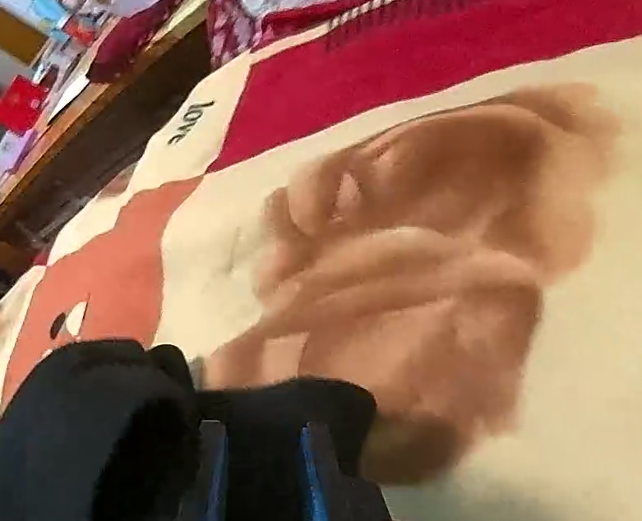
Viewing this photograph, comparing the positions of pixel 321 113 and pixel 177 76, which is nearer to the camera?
pixel 321 113

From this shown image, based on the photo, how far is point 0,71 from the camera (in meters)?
2.521

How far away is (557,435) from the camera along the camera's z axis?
0.136m

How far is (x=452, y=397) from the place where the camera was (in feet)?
0.541

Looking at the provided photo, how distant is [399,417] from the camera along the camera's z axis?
0.569ft

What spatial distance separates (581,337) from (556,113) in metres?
0.091

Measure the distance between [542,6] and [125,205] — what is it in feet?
1.128

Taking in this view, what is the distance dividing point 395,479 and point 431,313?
0.062 metres

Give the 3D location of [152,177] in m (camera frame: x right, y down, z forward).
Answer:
(-0.133, -0.068, 0.388)

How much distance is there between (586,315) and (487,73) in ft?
0.470

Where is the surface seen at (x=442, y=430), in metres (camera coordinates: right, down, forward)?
(0.042, 0.056, 0.160)

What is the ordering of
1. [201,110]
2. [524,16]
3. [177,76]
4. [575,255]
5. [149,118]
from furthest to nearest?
[149,118]
[177,76]
[201,110]
[524,16]
[575,255]

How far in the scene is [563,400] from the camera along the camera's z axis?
14.1 centimetres

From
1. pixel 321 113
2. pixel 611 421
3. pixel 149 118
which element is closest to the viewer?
pixel 611 421

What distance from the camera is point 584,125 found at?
0.176m

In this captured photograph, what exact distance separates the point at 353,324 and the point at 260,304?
0.064 metres

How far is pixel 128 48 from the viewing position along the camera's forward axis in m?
0.779

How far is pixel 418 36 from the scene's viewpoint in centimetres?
29.1

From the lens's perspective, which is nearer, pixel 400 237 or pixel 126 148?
pixel 400 237

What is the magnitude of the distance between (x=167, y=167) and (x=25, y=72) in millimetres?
2926

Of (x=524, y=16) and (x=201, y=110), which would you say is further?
(x=201, y=110)

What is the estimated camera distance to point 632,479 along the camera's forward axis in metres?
0.116

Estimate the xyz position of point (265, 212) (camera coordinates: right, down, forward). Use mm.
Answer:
(-29, -25, 265)
